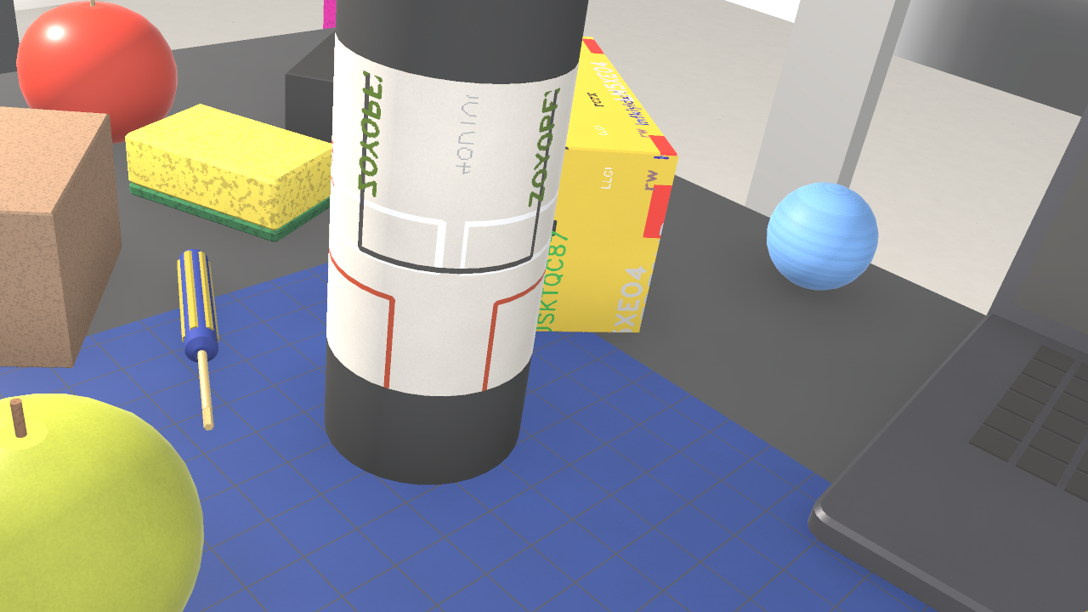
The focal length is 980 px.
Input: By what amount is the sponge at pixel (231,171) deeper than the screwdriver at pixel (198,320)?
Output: 8.1cm
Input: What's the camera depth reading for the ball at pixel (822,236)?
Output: 49.0cm
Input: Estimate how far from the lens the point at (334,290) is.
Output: 33.2cm
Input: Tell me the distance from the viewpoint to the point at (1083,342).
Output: 47.9cm
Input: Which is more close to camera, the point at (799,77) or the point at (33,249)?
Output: The point at (33,249)
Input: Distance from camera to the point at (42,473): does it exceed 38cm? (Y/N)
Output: N
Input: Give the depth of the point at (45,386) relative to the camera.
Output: 36.9cm
